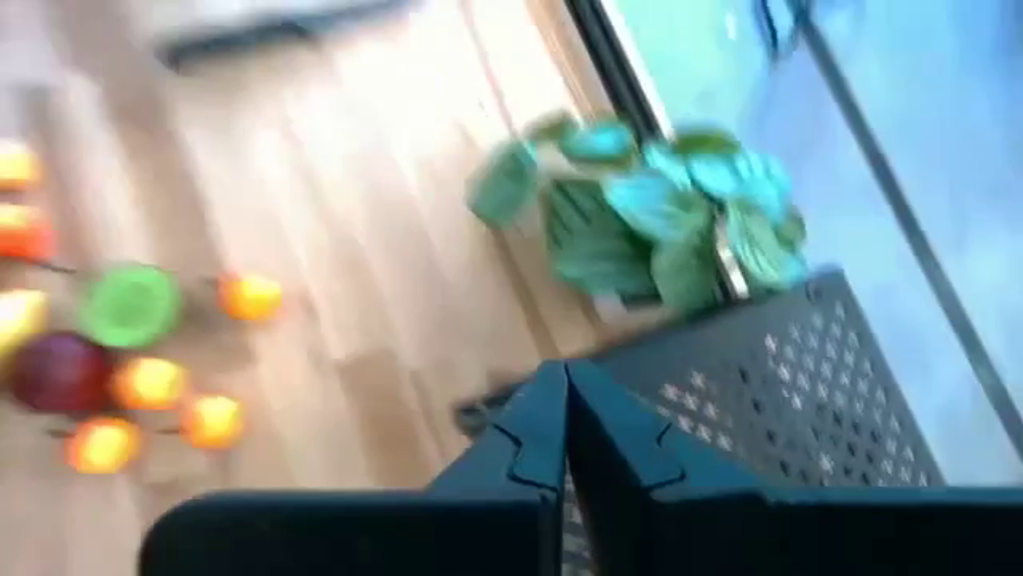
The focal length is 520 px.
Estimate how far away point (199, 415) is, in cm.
30.1
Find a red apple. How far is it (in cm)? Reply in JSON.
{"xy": [61, 365], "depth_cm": 27.9}
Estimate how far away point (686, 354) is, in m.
0.25
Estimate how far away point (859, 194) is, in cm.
158.0
